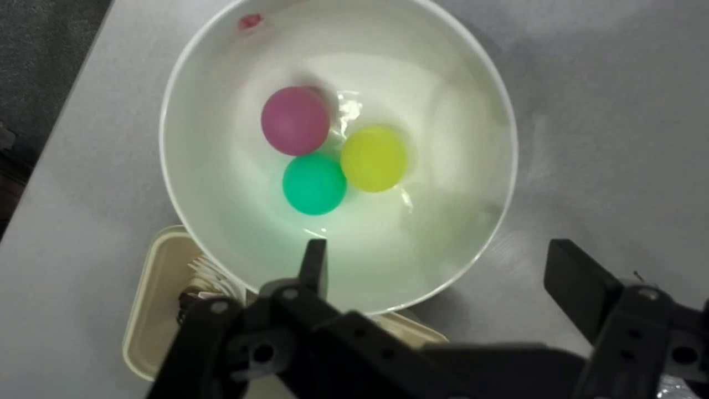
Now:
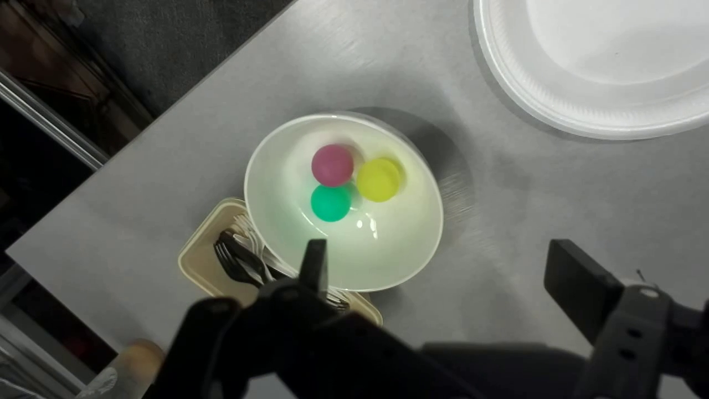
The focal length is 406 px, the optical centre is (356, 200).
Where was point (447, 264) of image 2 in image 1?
[515, 231]
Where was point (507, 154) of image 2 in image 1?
[558, 16]
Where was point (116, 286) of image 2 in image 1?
out of view
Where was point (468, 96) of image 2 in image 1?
out of view
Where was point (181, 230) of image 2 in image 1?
[127, 312]
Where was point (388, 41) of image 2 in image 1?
out of view
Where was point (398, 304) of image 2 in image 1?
[466, 320]
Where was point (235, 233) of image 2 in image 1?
[200, 290]
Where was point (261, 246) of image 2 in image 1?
[241, 293]
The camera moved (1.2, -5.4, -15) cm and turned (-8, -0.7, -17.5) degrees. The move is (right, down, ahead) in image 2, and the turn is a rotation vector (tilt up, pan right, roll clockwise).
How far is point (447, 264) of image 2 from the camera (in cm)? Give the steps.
Same point in image 1: (515, 231)
Lens distortion: small
Corrected for the turn = (515, 231) rotated by (8, 0.7, 17.5) degrees = (511, 222)
Disparity in x = 511 - 447 = 64 px
Pixels from centre = 511 - 356 = 155 px
Depth = (focal length · move right - pixels from centre · move ahead) / disparity = (406 · 1.2 - 155 · (-15)) / 64 = (487.2 - (-2325)) / 64 = 2812.2 / 64 = 43.9 cm
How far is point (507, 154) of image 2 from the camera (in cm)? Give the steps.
Same point in image 1: (558, 16)
Lens distortion: small
Corrected for the turn = (558, 16) rotated by (8, 0.7, 17.5) degrees = (636, 20)
Disparity in y = 20 - 154 = -134 px
Pixels from centre = 20 - 200 = -180 px
Depth = (focal length · move down - pixels from centre · move ahead) / disparity = (406 · (-5.4) - (-180) · (-15)) / (-134) = (-2192.4 - 2700) / (-134) = -4892.4 / (-134) = 36.5 cm
